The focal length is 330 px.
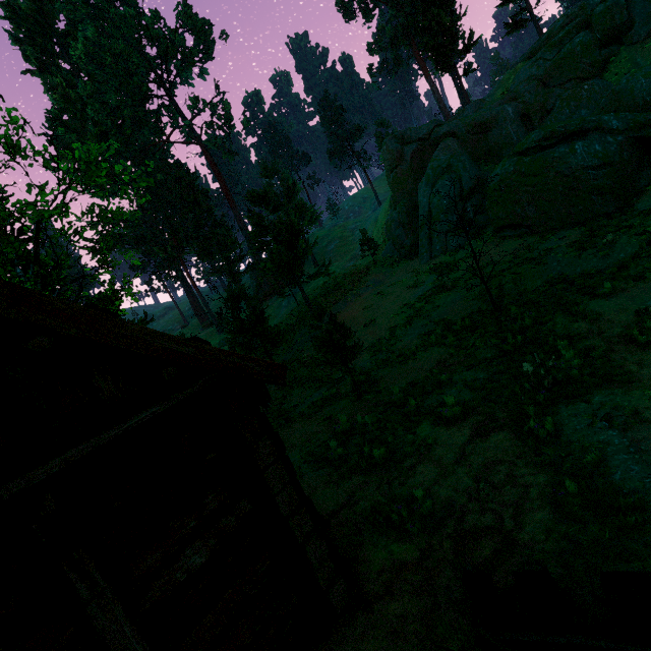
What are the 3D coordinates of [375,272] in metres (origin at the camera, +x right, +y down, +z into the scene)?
(4.53, -4.80, 29.27)

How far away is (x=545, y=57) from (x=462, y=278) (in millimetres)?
22379

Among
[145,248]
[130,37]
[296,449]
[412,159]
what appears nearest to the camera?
[296,449]

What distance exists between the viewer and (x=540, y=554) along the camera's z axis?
13.1 ft

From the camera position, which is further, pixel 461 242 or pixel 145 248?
pixel 145 248

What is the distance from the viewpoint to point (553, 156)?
53.6 feet

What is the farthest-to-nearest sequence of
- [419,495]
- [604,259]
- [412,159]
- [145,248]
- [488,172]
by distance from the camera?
[145,248], [412,159], [488,172], [604,259], [419,495]

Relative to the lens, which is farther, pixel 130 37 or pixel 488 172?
pixel 130 37

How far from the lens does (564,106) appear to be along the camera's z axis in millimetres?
23859

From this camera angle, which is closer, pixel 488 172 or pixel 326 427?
pixel 326 427

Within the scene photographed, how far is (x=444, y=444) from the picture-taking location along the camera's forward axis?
7.00 m

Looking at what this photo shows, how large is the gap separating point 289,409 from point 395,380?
487cm

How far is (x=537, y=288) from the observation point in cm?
1300

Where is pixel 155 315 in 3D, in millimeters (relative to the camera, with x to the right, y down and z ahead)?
(-41613, -2360, 79500)

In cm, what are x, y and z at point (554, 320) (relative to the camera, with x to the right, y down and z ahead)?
(692, -14, 982)

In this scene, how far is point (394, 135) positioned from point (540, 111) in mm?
12027

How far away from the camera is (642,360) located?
6738 millimetres

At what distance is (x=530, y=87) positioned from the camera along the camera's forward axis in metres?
25.6

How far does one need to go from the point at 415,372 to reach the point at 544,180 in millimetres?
13510

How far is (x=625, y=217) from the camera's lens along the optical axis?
13805 millimetres

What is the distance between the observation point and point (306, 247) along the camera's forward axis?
26.5 metres

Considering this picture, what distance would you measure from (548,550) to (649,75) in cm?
2380

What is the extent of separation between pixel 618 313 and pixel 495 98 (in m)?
30.1
